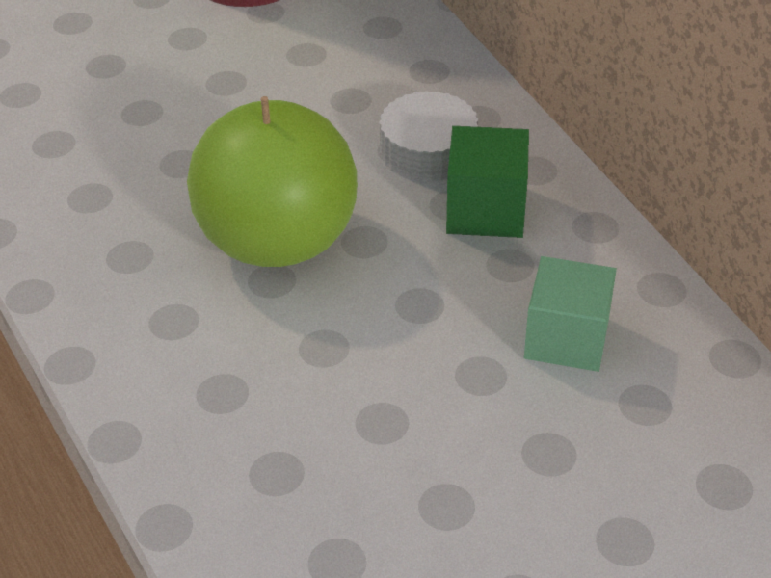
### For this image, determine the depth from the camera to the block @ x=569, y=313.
43.9 centimeters

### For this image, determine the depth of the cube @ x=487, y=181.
48.5 centimeters

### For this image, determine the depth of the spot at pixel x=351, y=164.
47.6 centimeters

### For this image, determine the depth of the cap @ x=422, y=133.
52.5 centimeters

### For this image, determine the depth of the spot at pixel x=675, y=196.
48.5 centimeters

